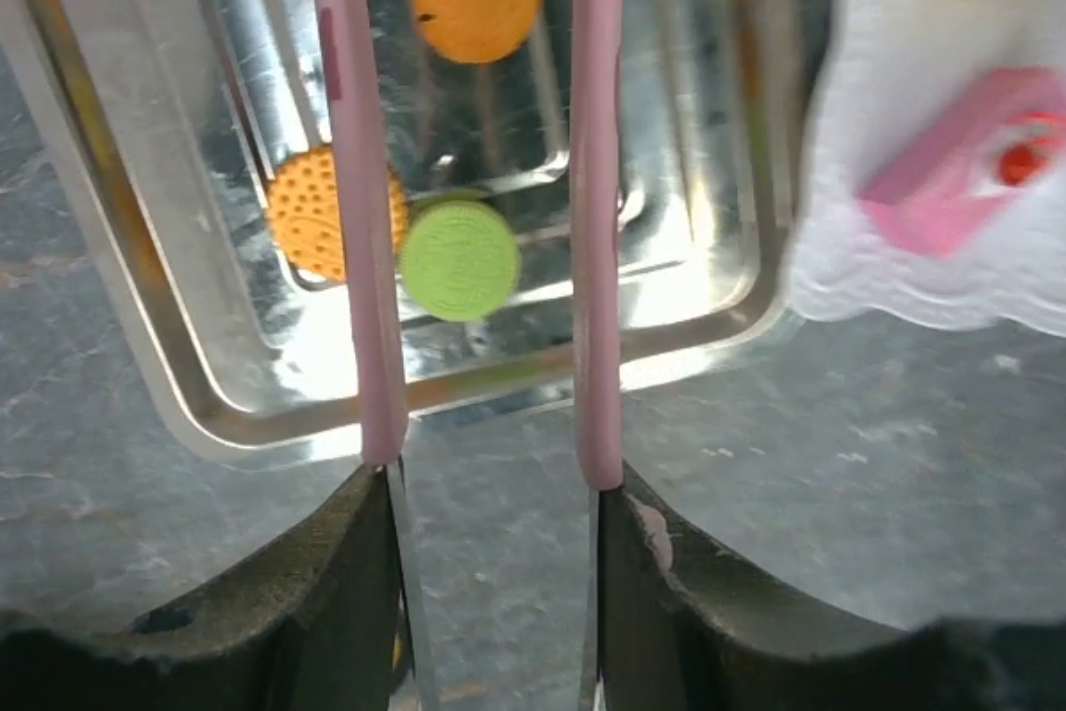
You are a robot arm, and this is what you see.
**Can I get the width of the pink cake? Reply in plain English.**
A grasp on the pink cake requires a jaw opening of about 37 millimeters.

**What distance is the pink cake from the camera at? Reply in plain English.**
The photo places the pink cake at a depth of 250 millimeters.

